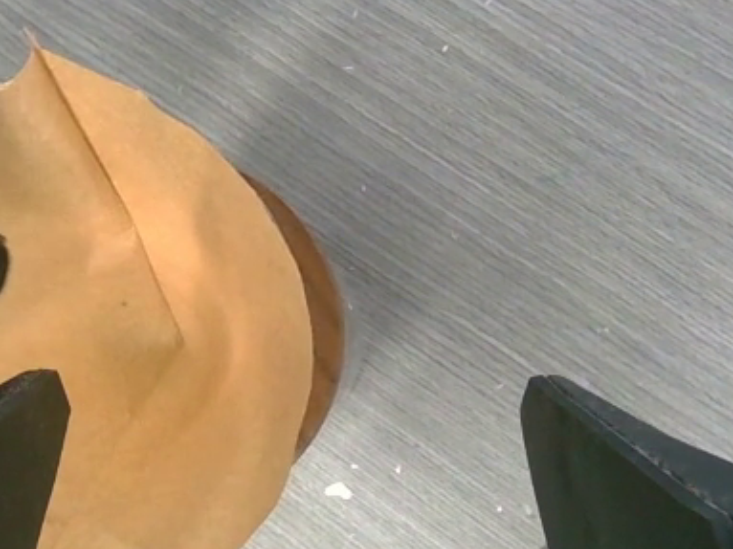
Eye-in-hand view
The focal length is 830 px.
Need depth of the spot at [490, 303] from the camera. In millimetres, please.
I'd say 355 millimetres.

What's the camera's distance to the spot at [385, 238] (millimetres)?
It's 361 millimetres away.

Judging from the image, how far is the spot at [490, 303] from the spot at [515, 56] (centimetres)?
Looks like 11 centimetres.

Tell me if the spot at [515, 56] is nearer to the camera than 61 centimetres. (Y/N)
Y

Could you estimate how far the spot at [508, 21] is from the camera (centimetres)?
Its depth is about 36 centimetres.

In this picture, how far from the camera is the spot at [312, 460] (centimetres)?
Roughly 36 centimetres.

